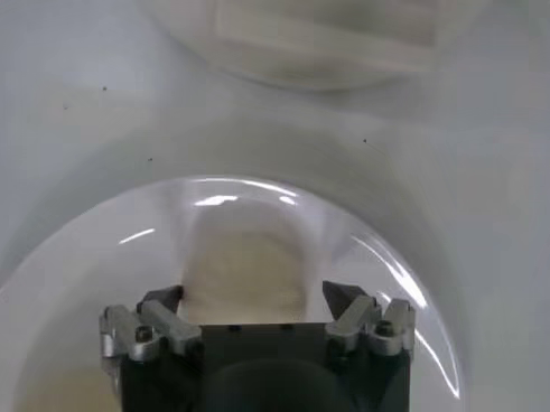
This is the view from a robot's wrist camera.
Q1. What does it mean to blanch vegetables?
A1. Boiling them briefly, then cooling them in ice water.

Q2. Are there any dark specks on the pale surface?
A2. Yes, a few small dark specks are scattered on it.

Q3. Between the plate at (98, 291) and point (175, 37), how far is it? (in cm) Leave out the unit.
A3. 18.7

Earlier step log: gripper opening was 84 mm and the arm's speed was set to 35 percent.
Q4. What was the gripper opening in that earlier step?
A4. The gripper opening was 84 mm.

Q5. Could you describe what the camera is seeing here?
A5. A gripper with black and metallic parts reaches in from the bottom edge, over a shiny, pale round dish with blurry beige shapes in view. Another pale round item with a blocky shape on it is partly visible at the top. Both rest on a light grey surface dotted with a few dark specks.

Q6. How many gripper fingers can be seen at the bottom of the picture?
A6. Two gripper fingers are visible.

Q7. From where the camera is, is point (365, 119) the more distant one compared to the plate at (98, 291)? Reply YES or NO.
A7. YES.

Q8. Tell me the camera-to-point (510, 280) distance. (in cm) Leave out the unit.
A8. 28.3

